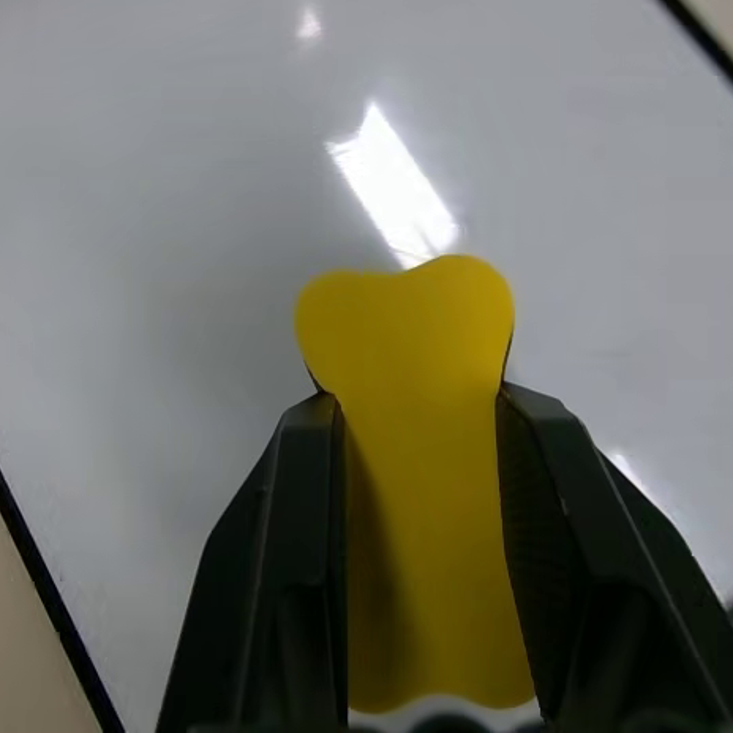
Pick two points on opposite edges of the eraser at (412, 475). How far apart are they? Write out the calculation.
Actual size ~ 6.3 cm
Endpoints: (402, 273), (423, 697)
Apparent size = sqrt((423 - 402)**2 + (697 - 273)**2) = 425 px
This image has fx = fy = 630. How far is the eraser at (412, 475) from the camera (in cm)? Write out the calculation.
Distance = focal length * actual size / apparent size = 630 * 6.3 / 425 = 9.3 cm
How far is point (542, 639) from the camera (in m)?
0.073
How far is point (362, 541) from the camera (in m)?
0.092
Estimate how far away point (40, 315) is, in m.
0.158
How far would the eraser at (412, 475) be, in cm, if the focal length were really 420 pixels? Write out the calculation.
Distance = focal length * actual size / apparent size = 420 * 6.3 / 425 = 6.2 cm
